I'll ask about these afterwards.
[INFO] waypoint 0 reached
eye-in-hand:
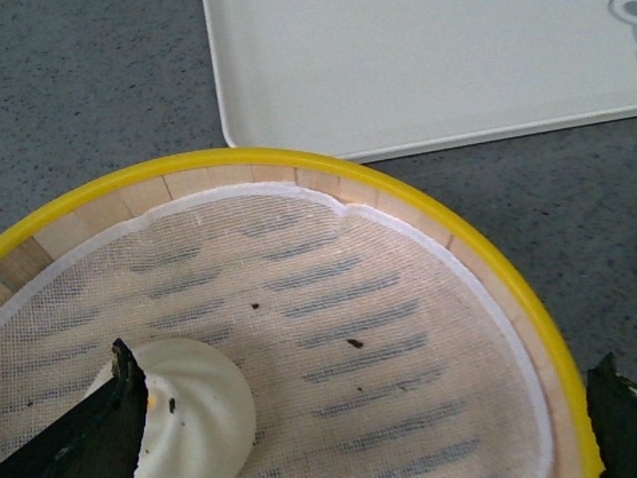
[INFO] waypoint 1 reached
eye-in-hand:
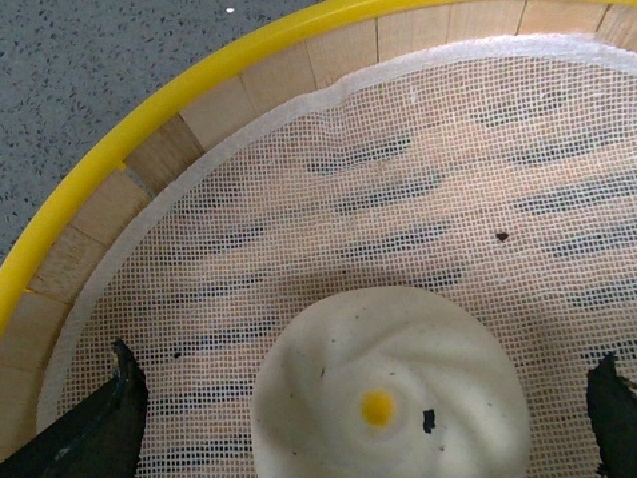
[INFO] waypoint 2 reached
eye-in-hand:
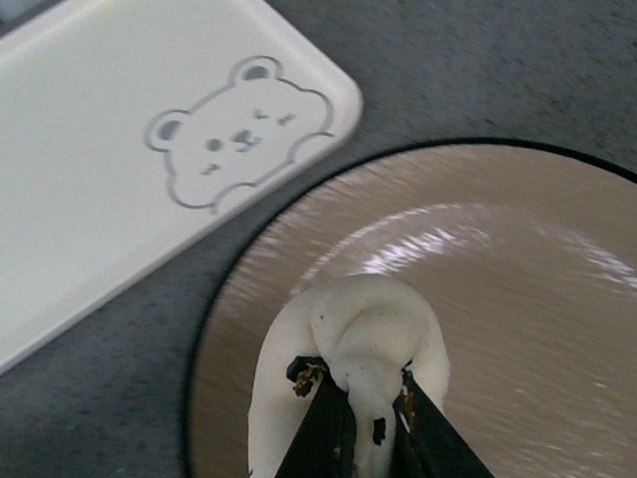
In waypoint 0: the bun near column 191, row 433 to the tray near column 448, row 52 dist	274 millimeters
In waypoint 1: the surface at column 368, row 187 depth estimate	146 millimeters
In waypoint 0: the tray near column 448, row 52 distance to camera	333 millimeters
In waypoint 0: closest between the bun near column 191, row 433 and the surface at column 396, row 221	The bun near column 191, row 433
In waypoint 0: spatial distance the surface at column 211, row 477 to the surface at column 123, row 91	246 millimeters
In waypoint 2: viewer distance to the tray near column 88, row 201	336 millimeters
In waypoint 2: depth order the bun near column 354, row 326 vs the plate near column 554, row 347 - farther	The plate
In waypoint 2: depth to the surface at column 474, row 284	234 millimeters
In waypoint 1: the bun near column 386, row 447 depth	91 millimeters
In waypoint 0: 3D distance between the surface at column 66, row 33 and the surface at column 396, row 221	280 millimeters
